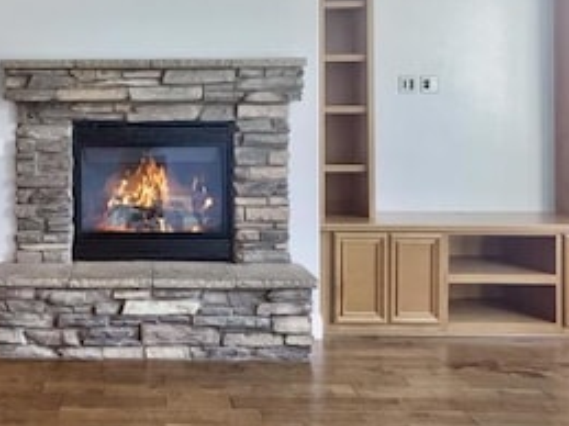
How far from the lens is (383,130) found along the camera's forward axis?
4860 millimetres

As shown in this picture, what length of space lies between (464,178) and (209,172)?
6.73 ft

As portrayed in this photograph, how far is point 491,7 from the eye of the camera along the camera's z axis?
16.0 ft

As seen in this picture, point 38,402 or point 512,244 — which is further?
point 512,244

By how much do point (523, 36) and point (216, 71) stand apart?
248 centimetres

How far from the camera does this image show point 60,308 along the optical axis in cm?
347

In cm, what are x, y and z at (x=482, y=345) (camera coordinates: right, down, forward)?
(110, 74, 435)

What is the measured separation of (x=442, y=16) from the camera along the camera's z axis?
4823 mm

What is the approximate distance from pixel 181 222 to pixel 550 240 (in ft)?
7.73

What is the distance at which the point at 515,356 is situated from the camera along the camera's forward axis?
421 cm

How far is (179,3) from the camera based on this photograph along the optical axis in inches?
144

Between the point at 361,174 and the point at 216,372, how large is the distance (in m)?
1.75

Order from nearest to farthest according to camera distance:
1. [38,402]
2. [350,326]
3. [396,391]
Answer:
[38,402] < [396,391] < [350,326]

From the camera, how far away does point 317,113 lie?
13.0 ft

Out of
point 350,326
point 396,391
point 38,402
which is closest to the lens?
point 38,402

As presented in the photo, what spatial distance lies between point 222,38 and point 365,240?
155cm

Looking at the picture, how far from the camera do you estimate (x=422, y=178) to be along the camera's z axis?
4969 mm

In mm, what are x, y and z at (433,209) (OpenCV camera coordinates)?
(1005, -66, 4986)

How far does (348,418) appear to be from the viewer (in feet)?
10.4

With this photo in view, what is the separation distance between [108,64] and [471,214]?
2781 mm

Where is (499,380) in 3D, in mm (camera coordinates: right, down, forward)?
(1033, 821, 3809)

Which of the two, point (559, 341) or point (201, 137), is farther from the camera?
point (559, 341)
